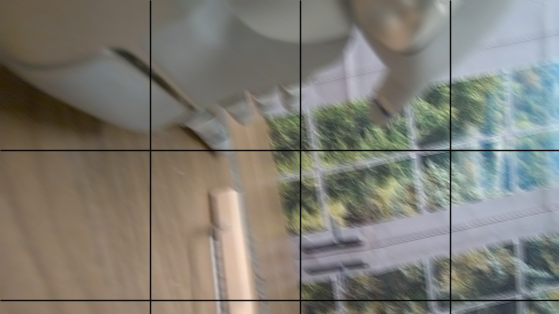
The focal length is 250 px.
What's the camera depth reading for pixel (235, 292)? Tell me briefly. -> About 169 millimeters.
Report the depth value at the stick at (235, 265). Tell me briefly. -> Roughly 172 millimeters from the viewpoint.
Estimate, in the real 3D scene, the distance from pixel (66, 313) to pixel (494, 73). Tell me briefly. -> Around 621 millimeters.
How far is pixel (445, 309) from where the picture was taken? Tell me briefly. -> 505 millimeters.
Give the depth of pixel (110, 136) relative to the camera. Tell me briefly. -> 108 millimeters.
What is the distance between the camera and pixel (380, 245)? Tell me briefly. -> That's 499 millimeters.
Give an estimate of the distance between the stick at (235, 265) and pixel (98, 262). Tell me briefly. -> About 92 millimeters apart.
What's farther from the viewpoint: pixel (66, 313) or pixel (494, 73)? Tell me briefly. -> That's pixel (494, 73).
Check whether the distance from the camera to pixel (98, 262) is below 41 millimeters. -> No
